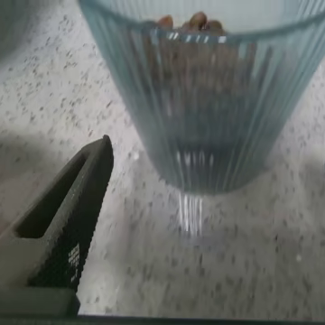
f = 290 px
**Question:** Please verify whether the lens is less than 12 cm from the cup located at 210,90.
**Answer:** yes

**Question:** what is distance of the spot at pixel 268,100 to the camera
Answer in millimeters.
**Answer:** 87 mm

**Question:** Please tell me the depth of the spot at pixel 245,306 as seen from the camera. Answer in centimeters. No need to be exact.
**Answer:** 13 cm

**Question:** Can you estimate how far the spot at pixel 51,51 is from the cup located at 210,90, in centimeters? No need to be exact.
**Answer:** 18 cm

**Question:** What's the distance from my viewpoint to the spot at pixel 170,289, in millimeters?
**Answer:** 137 mm

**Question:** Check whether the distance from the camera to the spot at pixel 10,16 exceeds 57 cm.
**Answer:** no

